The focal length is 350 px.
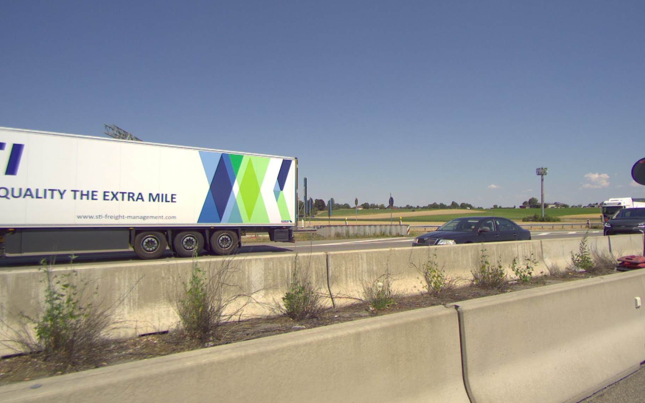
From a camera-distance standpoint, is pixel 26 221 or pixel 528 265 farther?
pixel 26 221

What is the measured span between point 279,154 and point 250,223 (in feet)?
10.0

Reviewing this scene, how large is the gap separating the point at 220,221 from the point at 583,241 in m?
11.9

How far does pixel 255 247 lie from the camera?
52.3ft

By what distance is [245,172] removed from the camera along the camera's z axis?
1408 centimetres

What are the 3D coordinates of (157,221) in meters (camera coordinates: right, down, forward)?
(-5.86, 0.67, 12.35)

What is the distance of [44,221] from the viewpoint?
1078 centimetres

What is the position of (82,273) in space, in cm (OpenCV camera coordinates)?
(-599, 173, 870)

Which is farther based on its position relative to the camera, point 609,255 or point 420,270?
point 609,255

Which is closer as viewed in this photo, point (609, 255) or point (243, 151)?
point (609, 255)

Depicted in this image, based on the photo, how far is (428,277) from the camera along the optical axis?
614 centimetres

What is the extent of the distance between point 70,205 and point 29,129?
247 cm

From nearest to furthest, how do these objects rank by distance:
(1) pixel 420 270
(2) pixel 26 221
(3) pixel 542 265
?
(1) pixel 420 270, (3) pixel 542 265, (2) pixel 26 221

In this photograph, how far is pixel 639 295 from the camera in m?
3.78

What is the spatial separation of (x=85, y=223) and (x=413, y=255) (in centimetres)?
1074

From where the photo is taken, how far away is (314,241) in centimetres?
1946

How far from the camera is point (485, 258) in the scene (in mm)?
6709

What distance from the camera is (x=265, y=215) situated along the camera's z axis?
14410 millimetres

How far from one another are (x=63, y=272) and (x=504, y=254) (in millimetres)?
10603

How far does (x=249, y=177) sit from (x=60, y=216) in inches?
250

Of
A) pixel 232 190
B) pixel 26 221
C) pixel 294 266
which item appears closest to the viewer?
pixel 294 266

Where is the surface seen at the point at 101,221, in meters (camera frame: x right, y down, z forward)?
(-7.30, 0.64, 11.51)

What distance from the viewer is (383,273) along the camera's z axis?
5816mm
